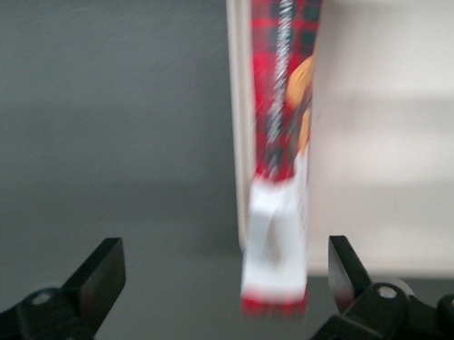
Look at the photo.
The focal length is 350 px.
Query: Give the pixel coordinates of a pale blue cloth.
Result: I don't see any pale blue cloth in this image.
